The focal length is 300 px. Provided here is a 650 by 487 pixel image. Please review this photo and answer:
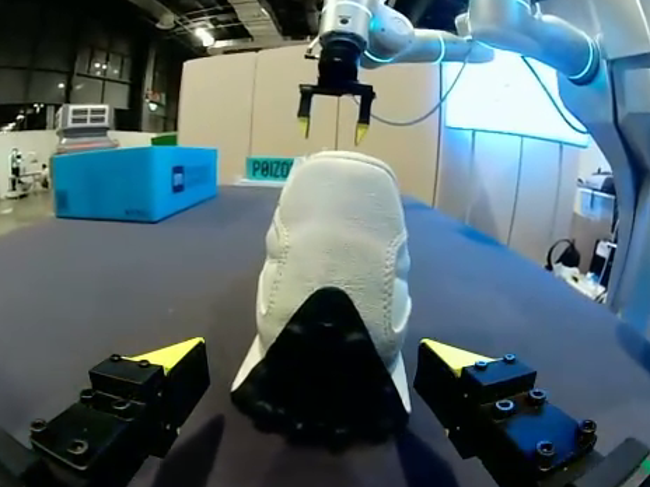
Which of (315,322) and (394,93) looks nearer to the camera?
(315,322)

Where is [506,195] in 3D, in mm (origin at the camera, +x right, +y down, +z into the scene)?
(1526, -389, 2130)

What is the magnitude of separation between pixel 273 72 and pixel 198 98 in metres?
0.795

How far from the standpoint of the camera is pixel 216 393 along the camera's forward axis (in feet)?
0.457

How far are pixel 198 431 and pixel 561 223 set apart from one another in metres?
2.984

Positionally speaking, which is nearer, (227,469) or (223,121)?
(227,469)

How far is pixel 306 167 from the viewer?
0.106m

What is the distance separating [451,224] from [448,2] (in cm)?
535.7

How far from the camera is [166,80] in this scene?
5.244m

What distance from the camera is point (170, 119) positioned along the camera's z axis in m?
5.613

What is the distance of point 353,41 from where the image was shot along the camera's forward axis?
1.421 ft

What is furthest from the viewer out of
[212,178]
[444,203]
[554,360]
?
[444,203]

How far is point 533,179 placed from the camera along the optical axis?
203.9 cm

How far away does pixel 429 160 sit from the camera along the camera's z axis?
2.138 m

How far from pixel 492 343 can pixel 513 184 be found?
96.55 inches

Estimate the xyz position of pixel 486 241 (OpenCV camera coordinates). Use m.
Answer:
(0.303, -0.002, 0.497)

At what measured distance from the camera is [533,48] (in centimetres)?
34.7

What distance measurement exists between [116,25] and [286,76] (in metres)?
5.235

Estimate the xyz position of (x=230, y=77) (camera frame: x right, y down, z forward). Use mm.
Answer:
(-866, -1529, 2326)

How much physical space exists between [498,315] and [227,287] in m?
0.257

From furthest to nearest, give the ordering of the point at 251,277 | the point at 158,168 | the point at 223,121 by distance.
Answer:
1. the point at 223,121
2. the point at 158,168
3. the point at 251,277

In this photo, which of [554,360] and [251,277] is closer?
[554,360]

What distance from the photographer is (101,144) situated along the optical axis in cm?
240.4
